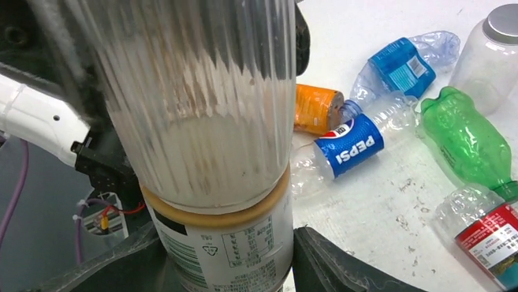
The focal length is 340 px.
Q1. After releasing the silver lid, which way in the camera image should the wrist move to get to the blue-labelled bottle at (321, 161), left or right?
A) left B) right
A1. A

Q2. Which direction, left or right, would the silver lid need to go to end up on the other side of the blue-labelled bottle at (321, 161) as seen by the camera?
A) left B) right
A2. A

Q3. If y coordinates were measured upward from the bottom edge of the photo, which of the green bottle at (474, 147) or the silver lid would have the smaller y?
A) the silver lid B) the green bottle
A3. B

